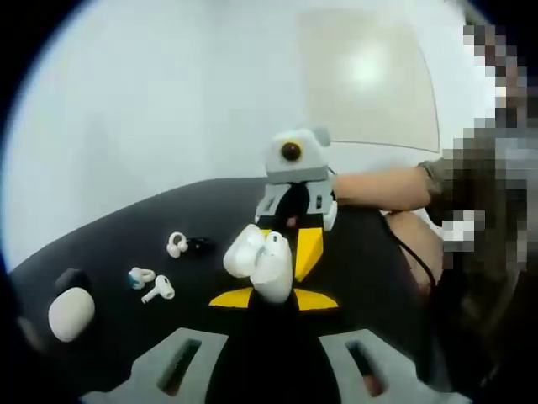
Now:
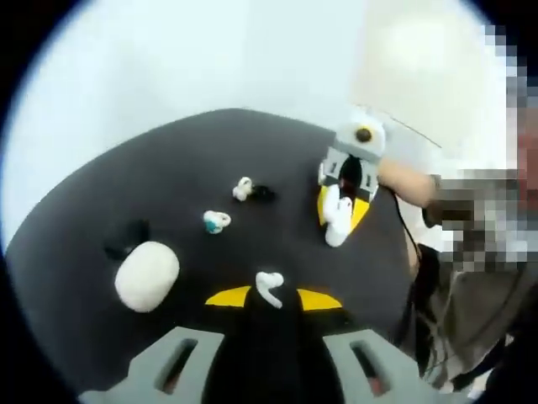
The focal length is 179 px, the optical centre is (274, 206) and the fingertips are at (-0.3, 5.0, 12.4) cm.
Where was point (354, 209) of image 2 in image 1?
[297, 243]
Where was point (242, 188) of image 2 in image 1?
[174, 244]
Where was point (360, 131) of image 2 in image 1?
[285, 149]
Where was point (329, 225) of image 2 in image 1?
[250, 277]
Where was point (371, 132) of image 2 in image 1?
[297, 144]
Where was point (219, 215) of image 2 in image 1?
[142, 271]
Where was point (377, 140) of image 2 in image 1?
[309, 150]
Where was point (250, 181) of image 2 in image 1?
[183, 236]
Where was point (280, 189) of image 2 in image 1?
[221, 240]
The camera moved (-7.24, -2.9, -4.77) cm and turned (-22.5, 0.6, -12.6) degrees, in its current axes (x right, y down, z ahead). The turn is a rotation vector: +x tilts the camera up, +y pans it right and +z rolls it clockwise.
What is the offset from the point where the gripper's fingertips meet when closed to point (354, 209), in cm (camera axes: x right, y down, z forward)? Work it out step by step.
Same point in image 1: (297, 243)
Lens distortion: too large to triangulate
Depth by eye: about 19.9 cm
Right of the camera: about 9.6 cm
Down from the camera: about 0.4 cm
From the fingertips = (right, down, depth) - fingertips = (9.6, 0.4, 19.9) - (-0.3, 5.0, 12.4) = (9.9, -4.6, 7.5) cm
Would the fingertips close on that exact spot? no
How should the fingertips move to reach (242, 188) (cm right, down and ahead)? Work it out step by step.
Same point in image 1: (174, 244)
Lens distortion: too large to triangulate
Depth by eye: about 21.7 cm
Right of the camera = (x - centre x) * depth / focal length = (242 - 274) * 21.7 / 179 = -3.9 cm
Down from the camera = (y - centre y) * depth / focal length = (188 - 206) * 21.7 / 179 = -2.2 cm
From the fingertips = (right, down, depth) - fingertips = (-3.9, -2.2, 21.7) - (-0.3, 5.0, 12.4) = (-3.6, -7.2, 9.3) cm
Would the fingertips close on that exact spot? no
